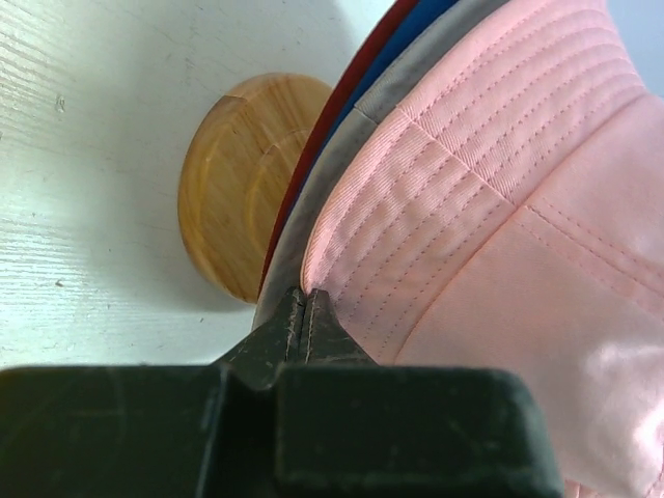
Need depth of the wooden stand at (233, 177) from the camera. Use a full sentence.
=> The wooden stand at (233, 177) has a depth from the camera of 228 mm.
whether the spot at (212, 355) is farther from the viewer than the spot at (169, 121)
=> yes
The spot at (326, 144) and the spot at (31, 275): which is further from the camera? Use a full sentence.
=> Depth comparison of the spot at (326, 144) and the spot at (31, 275): the farther is the spot at (31, 275).
Quick one: depth of the spot at (342, 246)? Use a full sentence.
=> The scene depth at the spot at (342, 246) is 145 mm.
Checking: how far is the spot at (326, 144) from the wooden stand at (233, 177)? Use a full sentence.
=> Measured in 3D, the distance from the spot at (326, 144) to the wooden stand at (233, 177) is 108 mm.
What's the range from the camera to the spot at (439, 55)? Use a full sentence.
=> Measured from the camera, the spot at (439, 55) is 126 mm away.
